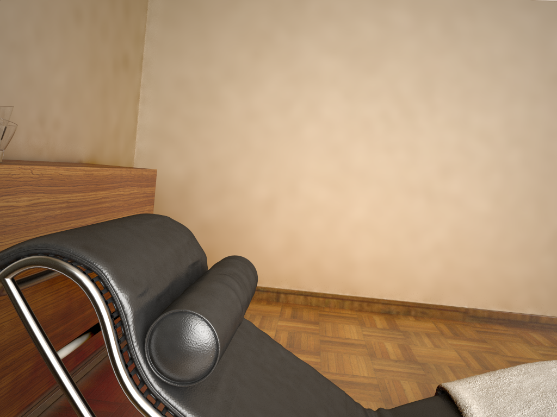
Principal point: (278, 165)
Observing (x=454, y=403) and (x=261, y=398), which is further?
(x=454, y=403)

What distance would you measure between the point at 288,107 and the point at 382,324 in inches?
64.2

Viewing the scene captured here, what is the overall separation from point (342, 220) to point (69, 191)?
2116mm

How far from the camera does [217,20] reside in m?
3.56

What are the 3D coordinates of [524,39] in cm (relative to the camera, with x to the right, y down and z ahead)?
(174, -89, 340)

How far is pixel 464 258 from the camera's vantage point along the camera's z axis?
3404 millimetres

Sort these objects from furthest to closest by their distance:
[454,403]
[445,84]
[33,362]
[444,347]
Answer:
[445,84], [444,347], [33,362], [454,403]

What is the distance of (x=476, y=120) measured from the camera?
3.41 metres

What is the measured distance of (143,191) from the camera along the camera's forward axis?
2563 mm

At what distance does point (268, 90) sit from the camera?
3.52 m

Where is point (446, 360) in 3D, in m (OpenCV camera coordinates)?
(0.91, 1.06, 2.61)

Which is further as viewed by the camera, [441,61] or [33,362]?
[441,61]

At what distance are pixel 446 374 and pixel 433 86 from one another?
6.36ft

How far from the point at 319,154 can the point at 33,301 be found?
225 centimetres

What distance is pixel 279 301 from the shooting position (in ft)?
11.4

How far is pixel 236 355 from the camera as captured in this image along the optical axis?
109 cm

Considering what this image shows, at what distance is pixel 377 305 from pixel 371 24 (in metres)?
2.02

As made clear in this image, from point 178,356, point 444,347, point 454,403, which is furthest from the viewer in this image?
point 444,347

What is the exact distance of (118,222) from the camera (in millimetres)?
1098

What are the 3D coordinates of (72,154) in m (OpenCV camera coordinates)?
(-1.14, -0.06, 2.66)

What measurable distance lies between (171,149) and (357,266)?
160cm

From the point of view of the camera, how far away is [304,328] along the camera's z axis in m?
2.93

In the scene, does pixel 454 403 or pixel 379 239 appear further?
pixel 379 239
